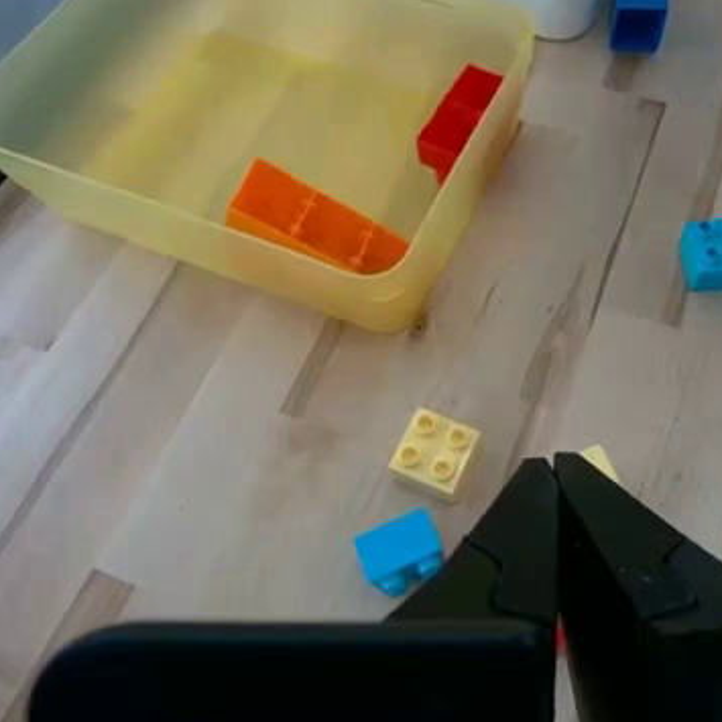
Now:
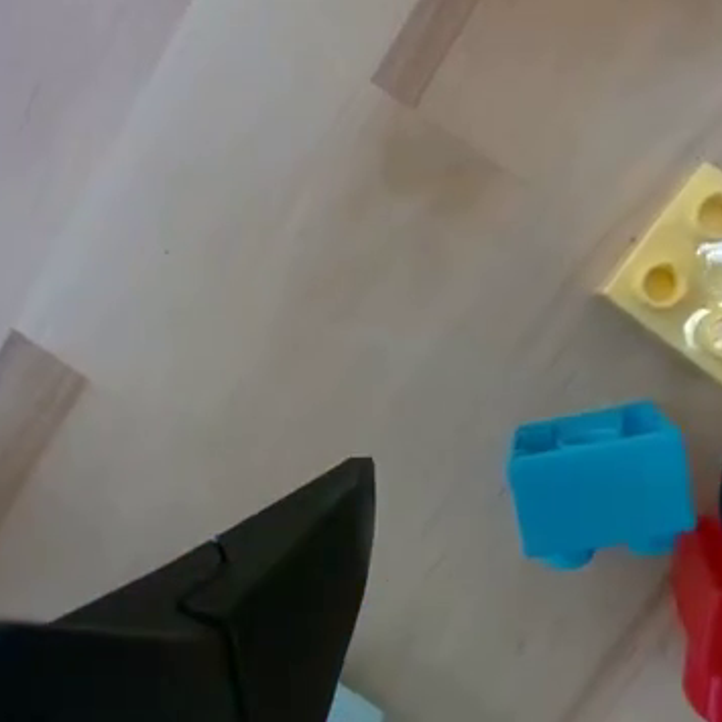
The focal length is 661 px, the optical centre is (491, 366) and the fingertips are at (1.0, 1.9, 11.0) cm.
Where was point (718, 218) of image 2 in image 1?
[427, 425]
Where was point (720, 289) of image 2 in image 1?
[434, 452]
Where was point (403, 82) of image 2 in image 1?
[294, 409]
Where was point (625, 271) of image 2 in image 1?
[396, 455]
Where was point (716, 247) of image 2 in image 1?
[429, 436]
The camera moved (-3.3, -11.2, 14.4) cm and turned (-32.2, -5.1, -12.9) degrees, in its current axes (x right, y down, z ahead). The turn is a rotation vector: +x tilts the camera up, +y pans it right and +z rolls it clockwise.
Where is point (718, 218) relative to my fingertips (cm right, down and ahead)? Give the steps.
Match in image 1: (427, 425)
Lens distortion: small
Corrected for the turn = (427, 425) rotated by (32.2, 5.1, 12.9) degrees = (516, 20)
Disparity in x = 516 - 718 = -202 px
Pixels from centre = 516 - 491 = 25 px
Depth = (focal length · move right - pixels from centre · move ahead) / disparity = (661 · (-3.3) - 25 · 14.4) / (-202) = (-2181.3 - 360) / (-202) = -2541.3 / (-202) = 12.6 cm
Right of the camera = (x - centre x) · depth / focal length = (718 - 491) · 12.6 / 661 = 4.3 cm
Down from the camera = (y - centre y) · depth / focal length = (218 - 366) · 12.6 / 661 = -2.8 cm
From the fingertips = (right, down, depth) - fingertips = (4.3, -2.8, 12.6) - (1.0, 1.9, 11.0) = (3.3, -4.7, 1.6) cm
Would closing now pinch that exact spot? no
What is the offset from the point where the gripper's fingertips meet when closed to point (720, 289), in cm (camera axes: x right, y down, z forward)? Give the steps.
Match in image 1: (434, 452)
Lens distortion: small
Corrected for the turn = (434, 452) rotated by (32.2, 5.1, 12.9) degrees = (518, 54)
Disparity in y = 54 - 289 = -235 px
Pixels from centre = 54 - 366 = -312 px
Depth = (focal length · move down - pixels from centre · move ahead) / disparity = (661 · (-11.2) - (-312) · 14.4) / (-235) = (-7403.2 - (-4492.8)) / (-235) = -2910.4 / (-235) = 12.4 cm
Right of the camera = (x - centre x) · depth / focal length = (720 - 491) · 12.4 / 661 = 4.3 cm
Down from the camera = (y - centre y) · depth / focal length = (289 - 366) · 12.4 / 661 = -1.4 cm
From the fingertips = (right, down, depth) - fingertips = (4.3, -1.4, 12.4) - (1.0, 1.9, 11.0) = (3.3, -3.3, 1.4) cm
Would closing now pinch that exact spot? no
